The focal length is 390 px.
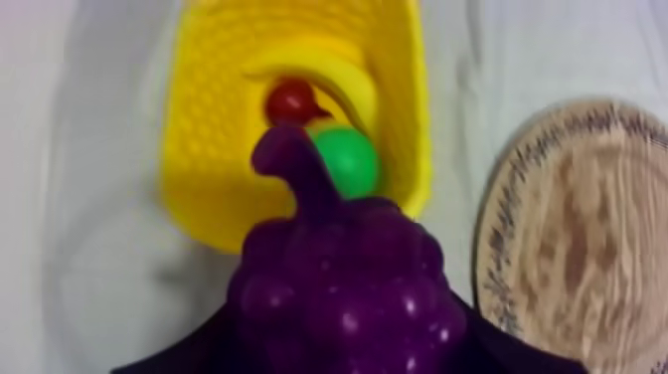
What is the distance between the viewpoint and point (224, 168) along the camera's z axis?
335mm

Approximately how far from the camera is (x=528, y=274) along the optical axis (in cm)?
35.0

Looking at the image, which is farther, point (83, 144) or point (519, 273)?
point (83, 144)

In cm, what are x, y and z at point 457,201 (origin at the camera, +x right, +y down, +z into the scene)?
(12.4, 1.1, 37.2)

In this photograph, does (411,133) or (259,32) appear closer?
(411,133)

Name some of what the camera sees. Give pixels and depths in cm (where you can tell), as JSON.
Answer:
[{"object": "banana", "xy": [334, 74], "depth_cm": 37.2}, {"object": "small red fruit", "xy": [292, 98], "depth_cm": 35.5}, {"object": "grapes", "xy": [344, 294]}, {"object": "green pear", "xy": [349, 159], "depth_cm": 32.3}]

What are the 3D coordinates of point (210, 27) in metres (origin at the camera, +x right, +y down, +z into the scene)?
(-0.110, -0.145, 0.308)

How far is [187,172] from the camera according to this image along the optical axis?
0.293 metres

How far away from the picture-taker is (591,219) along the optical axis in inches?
13.79

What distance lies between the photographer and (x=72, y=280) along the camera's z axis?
39.2cm

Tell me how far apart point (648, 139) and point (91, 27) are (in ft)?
2.511

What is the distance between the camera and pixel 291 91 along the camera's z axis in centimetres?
35.8

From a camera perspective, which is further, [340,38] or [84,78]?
[84,78]

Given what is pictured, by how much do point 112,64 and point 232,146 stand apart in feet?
0.804

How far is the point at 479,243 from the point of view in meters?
0.355

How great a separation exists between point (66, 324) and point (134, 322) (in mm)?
118

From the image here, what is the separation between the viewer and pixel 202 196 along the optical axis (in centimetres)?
29.7

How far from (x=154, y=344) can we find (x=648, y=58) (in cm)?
72.8
